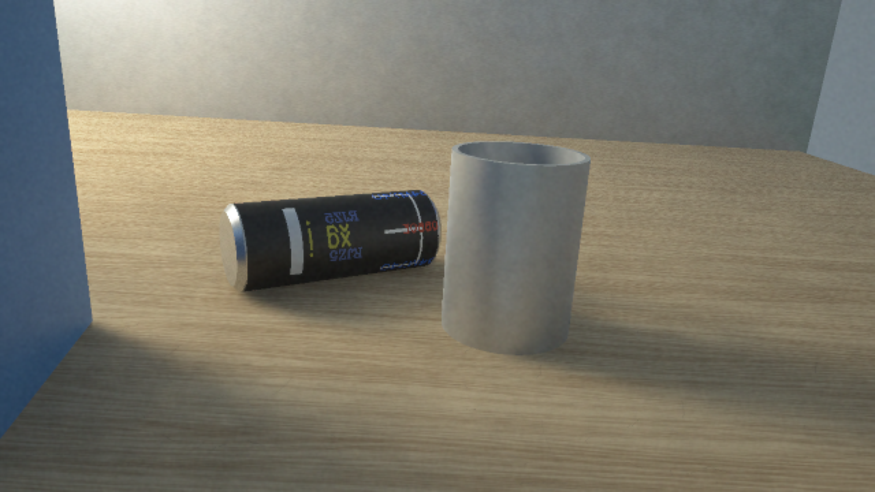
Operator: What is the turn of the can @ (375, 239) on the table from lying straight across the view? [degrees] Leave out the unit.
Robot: 30
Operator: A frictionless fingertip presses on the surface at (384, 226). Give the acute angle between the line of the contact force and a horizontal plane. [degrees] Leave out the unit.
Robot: 27
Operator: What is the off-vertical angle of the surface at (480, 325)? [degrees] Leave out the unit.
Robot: 0
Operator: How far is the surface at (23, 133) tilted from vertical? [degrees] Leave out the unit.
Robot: 0
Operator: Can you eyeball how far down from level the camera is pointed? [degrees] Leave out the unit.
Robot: 18
